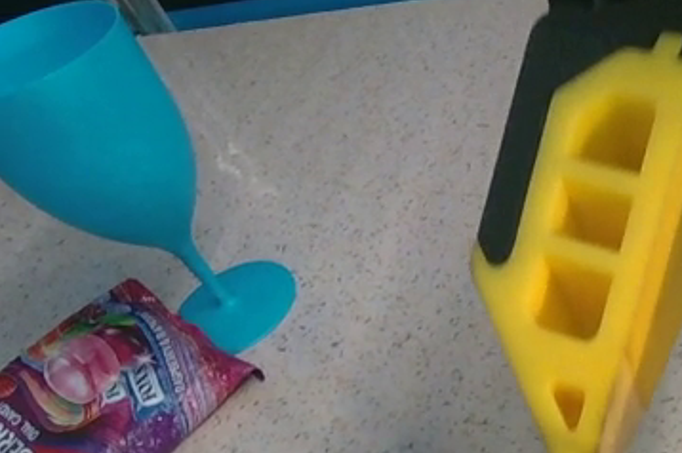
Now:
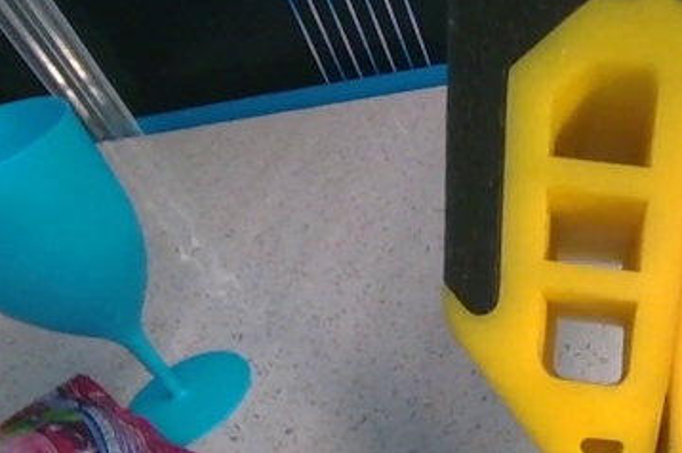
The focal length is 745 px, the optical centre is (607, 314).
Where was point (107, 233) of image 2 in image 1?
[159, 144]
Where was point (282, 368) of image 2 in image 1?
[327, 281]
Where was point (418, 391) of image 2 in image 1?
[461, 311]
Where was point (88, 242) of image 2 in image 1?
[142, 153]
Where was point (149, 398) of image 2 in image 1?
[198, 305]
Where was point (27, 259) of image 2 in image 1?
[84, 169]
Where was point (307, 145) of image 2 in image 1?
[344, 49]
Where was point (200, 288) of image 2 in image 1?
[242, 195]
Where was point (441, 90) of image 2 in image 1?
out of view
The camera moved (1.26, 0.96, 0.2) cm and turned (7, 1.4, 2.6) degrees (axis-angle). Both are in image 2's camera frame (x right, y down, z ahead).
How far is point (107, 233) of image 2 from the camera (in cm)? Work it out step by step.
Same point in image 1: (159, 144)
Lens distortion: too large to triangulate
Depth ≈ 33.1 cm
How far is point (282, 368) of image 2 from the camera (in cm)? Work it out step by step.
Same point in image 1: (327, 281)
Lens distortion: small
Corrected for the turn = (327, 281) rotated by (-7, -1.4, -2.6) degrees = (306, 386)
Disparity in x = 306 - 282 = 24 px
Pixels from centre = 306 - 607 = -301 px
Depth = (focal length * move right - pixels from centre * move ahead) / disparity = (745 * 1.26 - (-301) * 0.2) / 24 = (938.7 - (-60.2)) / 24 = 998.9 / 24 = 41.6 cm
